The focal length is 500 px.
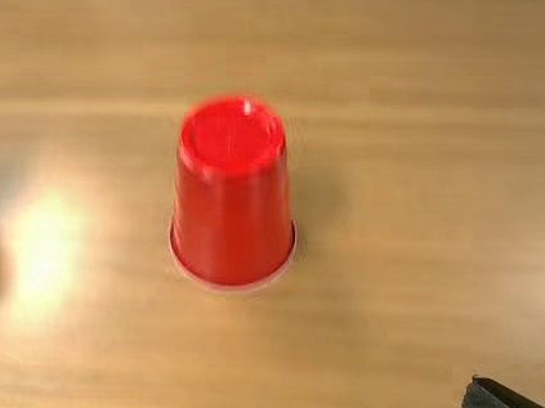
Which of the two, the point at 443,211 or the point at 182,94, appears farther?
the point at 182,94

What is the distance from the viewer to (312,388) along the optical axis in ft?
1.070

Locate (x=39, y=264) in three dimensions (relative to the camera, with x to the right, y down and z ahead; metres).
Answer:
(-0.176, 0.046, 0.360)

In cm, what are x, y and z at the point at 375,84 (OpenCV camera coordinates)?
(9.6, -11.2, 48.8)

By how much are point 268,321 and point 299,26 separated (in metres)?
0.323

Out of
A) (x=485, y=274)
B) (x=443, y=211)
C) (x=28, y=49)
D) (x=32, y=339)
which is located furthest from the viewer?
(x=28, y=49)

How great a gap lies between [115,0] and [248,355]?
1.368 ft

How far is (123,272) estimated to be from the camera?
0.362 meters

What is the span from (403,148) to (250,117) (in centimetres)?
19.1

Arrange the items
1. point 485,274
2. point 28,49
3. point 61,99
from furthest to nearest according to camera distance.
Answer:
1. point 28,49
2. point 61,99
3. point 485,274

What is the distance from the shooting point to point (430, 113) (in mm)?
470

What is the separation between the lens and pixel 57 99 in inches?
17.91

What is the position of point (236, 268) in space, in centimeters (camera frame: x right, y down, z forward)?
(-2.5, 4.5, 34.4)

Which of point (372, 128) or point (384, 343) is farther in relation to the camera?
point (372, 128)

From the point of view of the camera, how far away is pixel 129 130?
1.439 ft

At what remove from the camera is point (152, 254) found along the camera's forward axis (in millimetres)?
372

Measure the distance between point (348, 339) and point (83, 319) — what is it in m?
0.185

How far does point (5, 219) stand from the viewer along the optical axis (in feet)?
1.244

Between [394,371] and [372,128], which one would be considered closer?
[394,371]

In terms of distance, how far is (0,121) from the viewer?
43.5cm

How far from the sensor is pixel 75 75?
0.474 meters

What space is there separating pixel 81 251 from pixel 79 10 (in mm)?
300

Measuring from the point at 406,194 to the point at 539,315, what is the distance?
127mm
